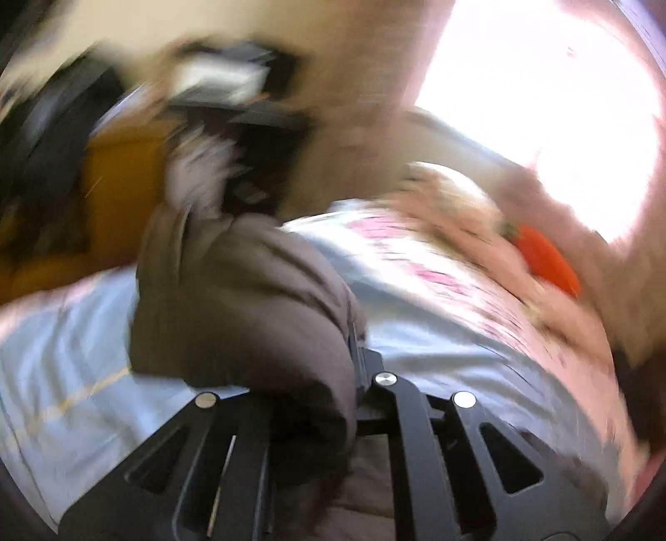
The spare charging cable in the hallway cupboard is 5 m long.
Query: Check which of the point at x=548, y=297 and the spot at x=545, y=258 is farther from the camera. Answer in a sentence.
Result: Given the point at x=548, y=297 and the spot at x=545, y=258, the farther one from the lens is the spot at x=545, y=258.
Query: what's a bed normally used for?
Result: It's normally used for sleeping or resting on.
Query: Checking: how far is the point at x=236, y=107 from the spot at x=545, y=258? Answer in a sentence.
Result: The distance separating the point at x=236, y=107 and the spot at x=545, y=258 is roughly 1.448 m.
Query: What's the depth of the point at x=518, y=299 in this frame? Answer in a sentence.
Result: The point at x=518, y=299 appears at a camera distance of 0.722 m.
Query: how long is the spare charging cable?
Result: 5 m.
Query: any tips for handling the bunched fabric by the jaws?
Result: Grip a thick fold, lift slowly, avoid snagging.
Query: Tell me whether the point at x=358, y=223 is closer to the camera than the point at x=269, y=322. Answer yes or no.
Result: no
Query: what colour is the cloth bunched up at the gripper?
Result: It's a dark grey-brown.
